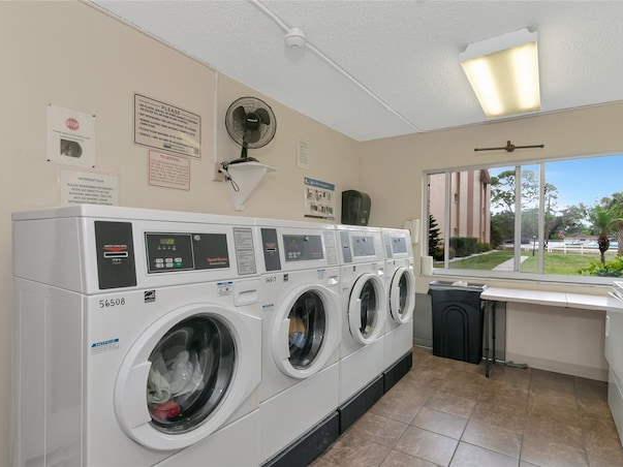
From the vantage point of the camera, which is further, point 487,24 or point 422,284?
point 422,284

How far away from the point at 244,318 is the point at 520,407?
8.06 ft

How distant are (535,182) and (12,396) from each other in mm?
4365

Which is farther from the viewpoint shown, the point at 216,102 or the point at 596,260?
the point at 596,260

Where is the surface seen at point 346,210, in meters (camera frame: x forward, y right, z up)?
(4.10, 0.43, 0.28)

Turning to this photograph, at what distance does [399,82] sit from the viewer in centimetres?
272

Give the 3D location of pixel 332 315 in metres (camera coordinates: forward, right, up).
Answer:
(2.16, 0.13, -0.52)

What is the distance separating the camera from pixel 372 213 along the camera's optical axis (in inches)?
175

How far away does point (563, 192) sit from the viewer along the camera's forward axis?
341 centimetres

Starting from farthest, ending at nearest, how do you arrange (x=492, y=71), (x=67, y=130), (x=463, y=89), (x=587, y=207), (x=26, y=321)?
(x=587, y=207) → (x=463, y=89) → (x=492, y=71) → (x=67, y=130) → (x=26, y=321)

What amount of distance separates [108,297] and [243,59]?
77.4 inches

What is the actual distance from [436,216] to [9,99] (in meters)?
3.95

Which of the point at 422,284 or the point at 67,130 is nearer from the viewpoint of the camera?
the point at 67,130

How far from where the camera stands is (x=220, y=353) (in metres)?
1.54

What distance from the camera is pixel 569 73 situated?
251 centimetres

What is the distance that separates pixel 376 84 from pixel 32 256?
2520mm

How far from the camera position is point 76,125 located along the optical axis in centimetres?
187

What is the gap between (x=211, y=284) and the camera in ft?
4.71

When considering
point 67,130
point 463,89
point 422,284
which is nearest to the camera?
point 67,130

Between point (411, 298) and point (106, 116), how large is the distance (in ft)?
9.63

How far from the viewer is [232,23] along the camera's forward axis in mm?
2014

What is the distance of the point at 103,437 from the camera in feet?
3.62

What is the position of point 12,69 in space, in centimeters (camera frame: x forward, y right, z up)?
(165, -142, 78)
